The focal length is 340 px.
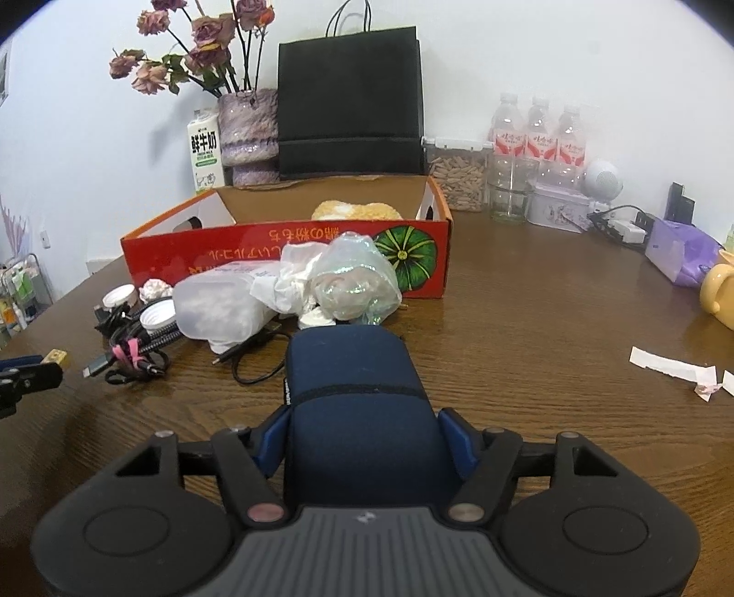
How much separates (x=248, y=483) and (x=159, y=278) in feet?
1.031

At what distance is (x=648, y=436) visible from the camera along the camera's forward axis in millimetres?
153

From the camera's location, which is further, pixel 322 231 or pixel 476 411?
pixel 322 231

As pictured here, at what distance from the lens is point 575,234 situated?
463 mm

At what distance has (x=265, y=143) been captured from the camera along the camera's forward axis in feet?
1.801

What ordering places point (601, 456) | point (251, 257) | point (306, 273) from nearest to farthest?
point (601, 456) → point (306, 273) → point (251, 257)

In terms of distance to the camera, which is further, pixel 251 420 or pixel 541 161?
pixel 541 161

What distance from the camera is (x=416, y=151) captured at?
497 millimetres

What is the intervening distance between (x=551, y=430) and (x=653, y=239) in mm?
442

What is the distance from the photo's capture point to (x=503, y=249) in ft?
1.297

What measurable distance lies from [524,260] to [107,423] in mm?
433

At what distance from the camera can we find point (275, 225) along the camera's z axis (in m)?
0.261

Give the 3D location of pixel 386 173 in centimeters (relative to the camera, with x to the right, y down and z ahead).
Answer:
(3.1, -26.6, 53.0)

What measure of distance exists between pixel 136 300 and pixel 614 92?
86.0cm

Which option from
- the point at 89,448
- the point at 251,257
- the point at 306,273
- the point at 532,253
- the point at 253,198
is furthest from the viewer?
the point at 253,198

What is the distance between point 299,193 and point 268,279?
297mm

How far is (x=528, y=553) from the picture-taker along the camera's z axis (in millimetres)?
42

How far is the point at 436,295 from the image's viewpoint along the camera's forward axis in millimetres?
289

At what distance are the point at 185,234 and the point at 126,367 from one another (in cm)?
13.4

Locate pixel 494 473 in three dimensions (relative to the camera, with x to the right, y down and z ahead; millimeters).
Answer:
(29, 32, 70)

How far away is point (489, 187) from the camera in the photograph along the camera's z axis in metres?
0.503

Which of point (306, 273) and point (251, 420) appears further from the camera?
point (306, 273)

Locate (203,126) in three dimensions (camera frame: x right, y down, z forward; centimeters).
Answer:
(-33.9, -42.4, 55.1)
